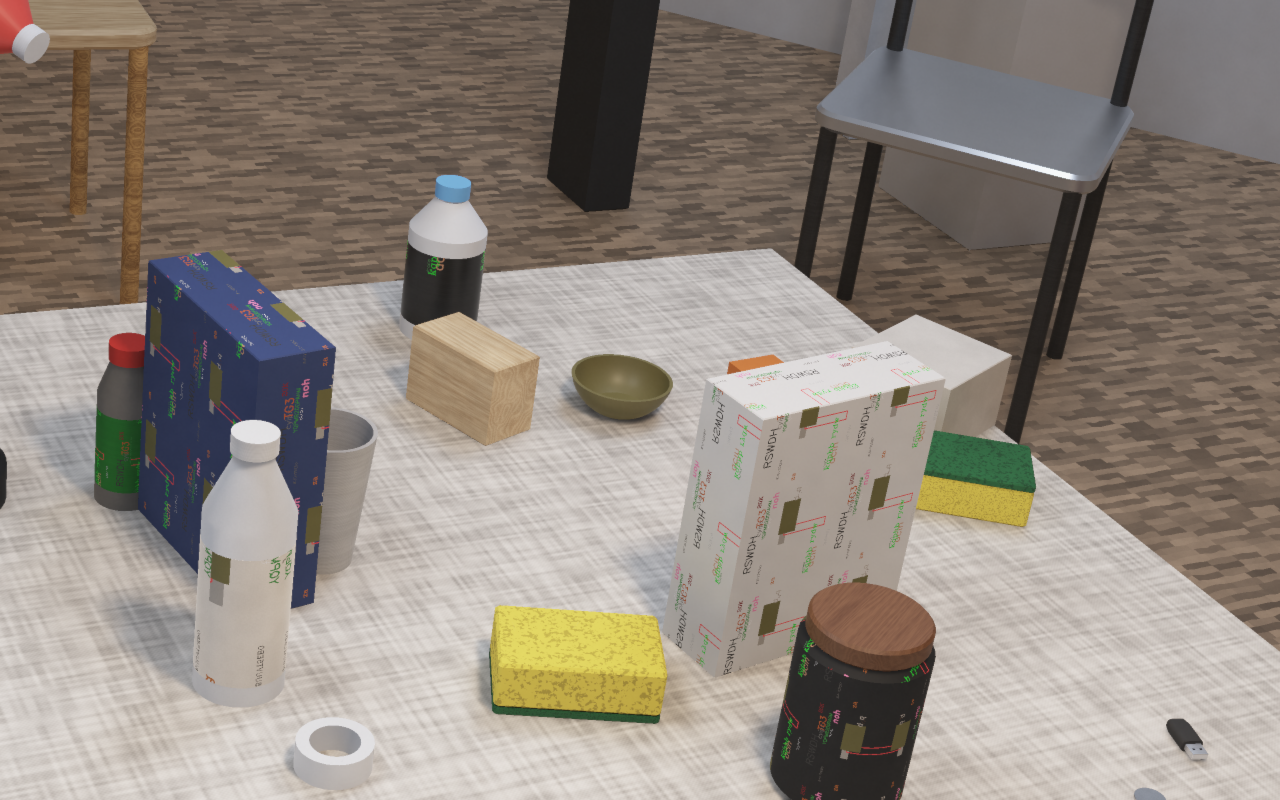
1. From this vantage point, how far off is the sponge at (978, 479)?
Approx. 5.7 ft
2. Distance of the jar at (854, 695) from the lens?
Approx. 4.3 ft
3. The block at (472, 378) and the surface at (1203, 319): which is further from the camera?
The surface at (1203, 319)
